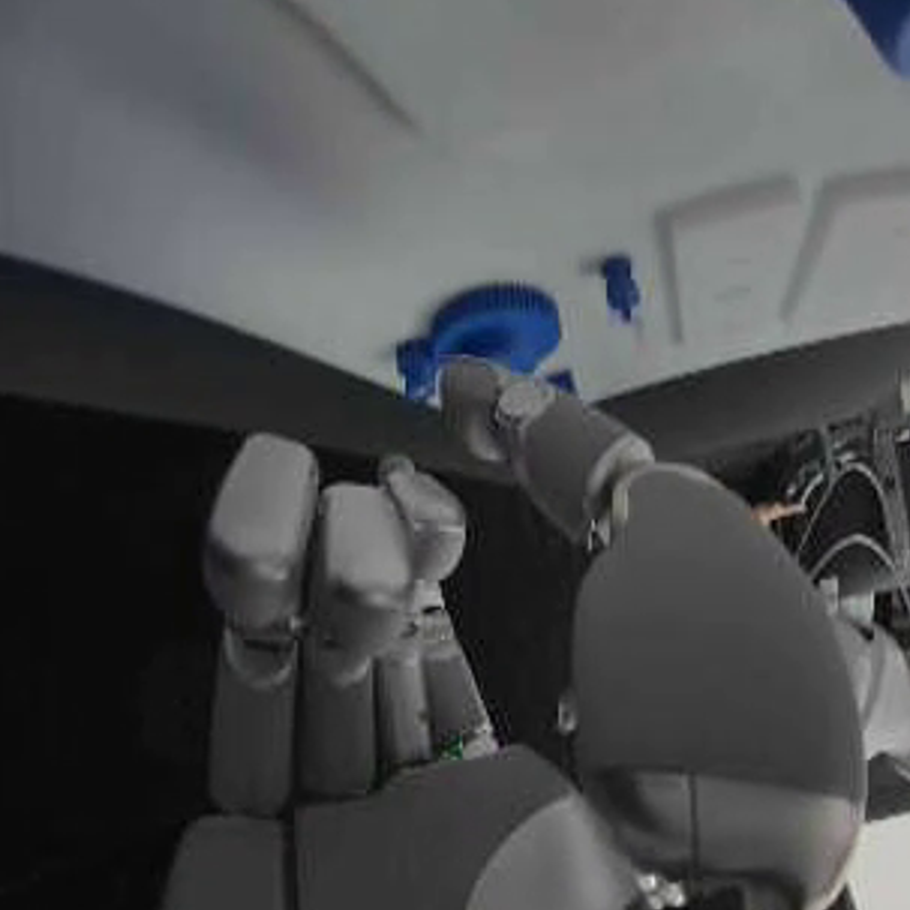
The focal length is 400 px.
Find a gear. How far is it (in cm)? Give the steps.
Position in the image: (488, 340)
Endpoints: (430, 327), (560, 327)
Apparent size = 560 − 430 = 130 px
Physical size ≈ 5.6 cm
Distance = focal length × physical size / apparent size = 400 × 5.6 / 130 = 17.2 cm
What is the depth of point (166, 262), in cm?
9.7
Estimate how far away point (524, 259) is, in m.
0.142
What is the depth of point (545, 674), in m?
1.589
